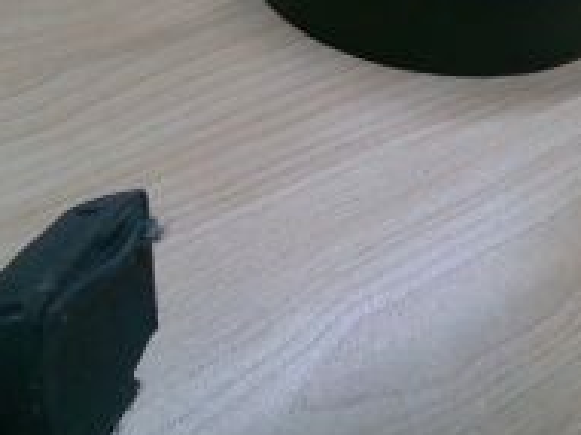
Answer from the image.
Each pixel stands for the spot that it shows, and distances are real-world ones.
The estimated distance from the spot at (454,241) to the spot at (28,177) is 0.11 m.
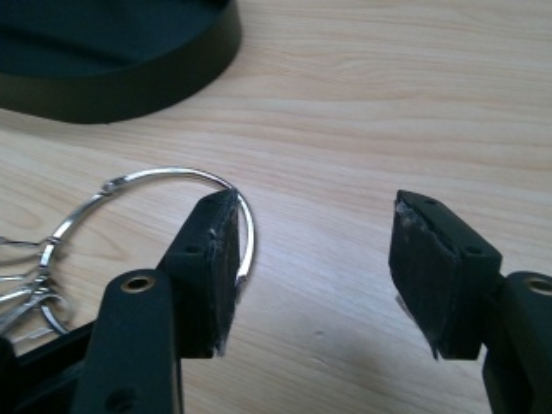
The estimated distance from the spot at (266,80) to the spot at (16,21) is 0.21 m.
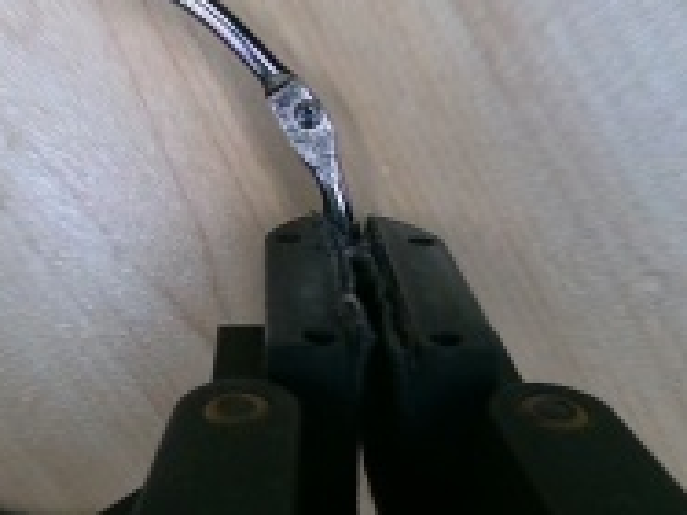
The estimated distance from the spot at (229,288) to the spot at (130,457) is 0.03 m.
